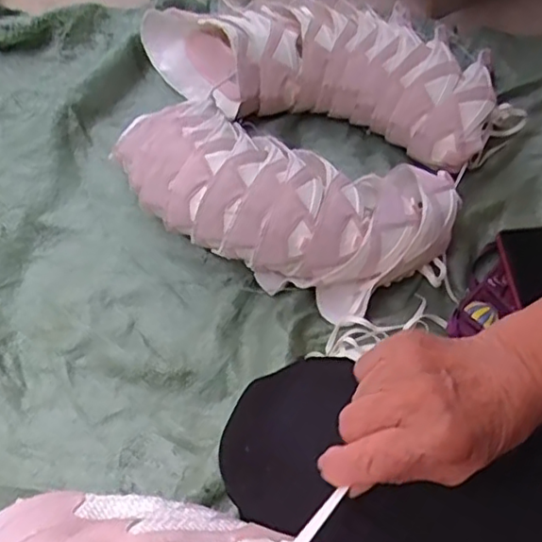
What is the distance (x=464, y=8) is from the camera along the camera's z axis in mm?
1213

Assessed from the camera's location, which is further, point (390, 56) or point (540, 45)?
point (540, 45)

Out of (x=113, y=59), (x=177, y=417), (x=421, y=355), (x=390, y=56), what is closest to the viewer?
(x=421, y=355)

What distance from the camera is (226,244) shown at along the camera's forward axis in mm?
803

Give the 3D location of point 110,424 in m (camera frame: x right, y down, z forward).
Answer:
(-0.201, 0.192, 0.785)

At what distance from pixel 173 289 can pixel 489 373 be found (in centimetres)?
61.2

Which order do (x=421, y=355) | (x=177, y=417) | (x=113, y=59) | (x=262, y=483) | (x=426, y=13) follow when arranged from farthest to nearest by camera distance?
(x=426, y=13)
(x=113, y=59)
(x=177, y=417)
(x=262, y=483)
(x=421, y=355)

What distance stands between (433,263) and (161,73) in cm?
54.4

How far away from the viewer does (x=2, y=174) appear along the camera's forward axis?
0.951 meters

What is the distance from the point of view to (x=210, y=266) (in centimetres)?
88.4

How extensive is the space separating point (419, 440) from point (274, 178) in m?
0.527

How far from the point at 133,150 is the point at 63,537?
57.9cm

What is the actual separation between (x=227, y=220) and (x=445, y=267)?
29.7 cm

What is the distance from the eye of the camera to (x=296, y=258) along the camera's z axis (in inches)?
30.76

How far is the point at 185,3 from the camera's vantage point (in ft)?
3.581

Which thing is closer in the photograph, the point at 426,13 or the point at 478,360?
the point at 478,360

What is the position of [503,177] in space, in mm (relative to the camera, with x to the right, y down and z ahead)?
(361, -146, 969)

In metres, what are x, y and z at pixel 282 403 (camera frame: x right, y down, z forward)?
(0.007, 0.079, 0.372)

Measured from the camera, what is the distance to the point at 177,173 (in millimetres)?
792

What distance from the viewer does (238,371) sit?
2.661 feet

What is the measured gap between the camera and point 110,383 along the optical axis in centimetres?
80.3

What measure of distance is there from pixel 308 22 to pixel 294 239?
0.372 meters

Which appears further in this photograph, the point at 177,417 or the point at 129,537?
the point at 177,417
